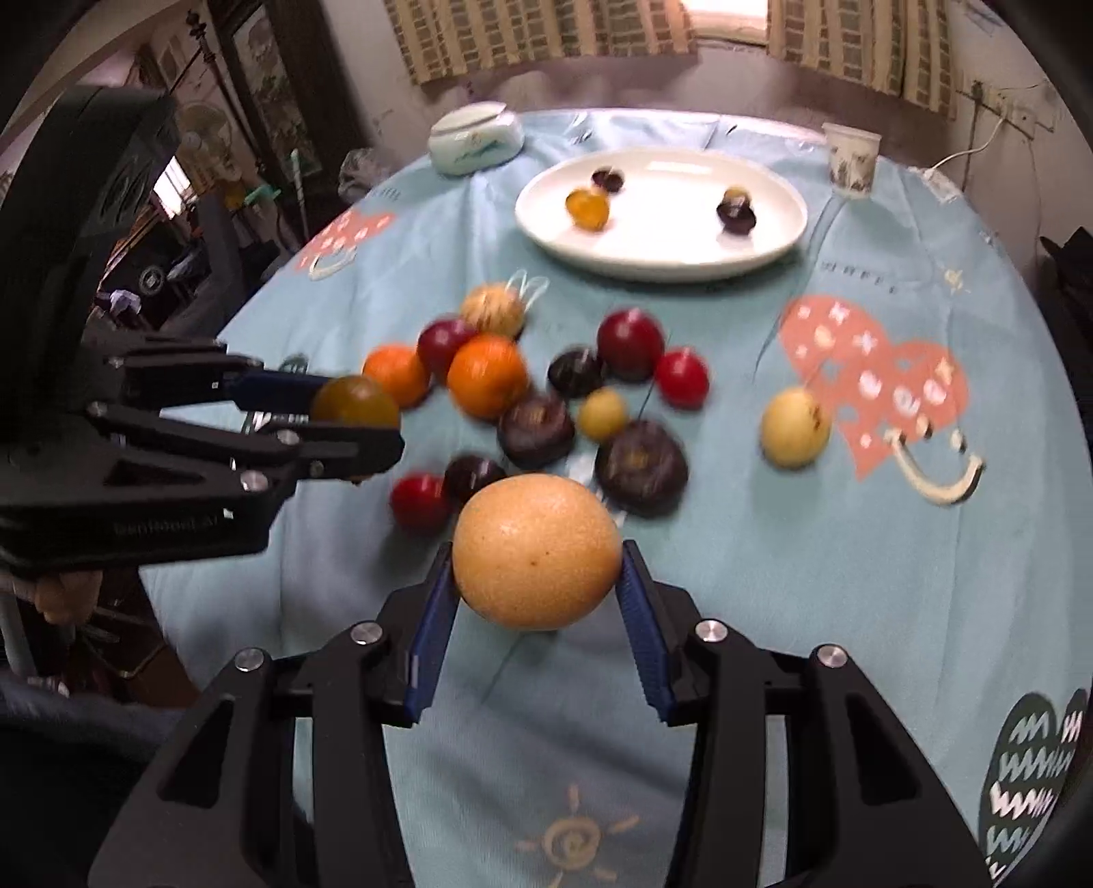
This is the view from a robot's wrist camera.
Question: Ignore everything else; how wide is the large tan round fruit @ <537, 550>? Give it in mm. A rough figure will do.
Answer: approx. 43 mm

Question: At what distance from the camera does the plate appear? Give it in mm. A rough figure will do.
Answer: approx. 309 mm

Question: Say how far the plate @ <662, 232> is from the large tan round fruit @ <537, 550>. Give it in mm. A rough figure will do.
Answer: approx. 311 mm

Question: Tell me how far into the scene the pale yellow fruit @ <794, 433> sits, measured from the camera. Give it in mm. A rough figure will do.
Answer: approx. 169 mm

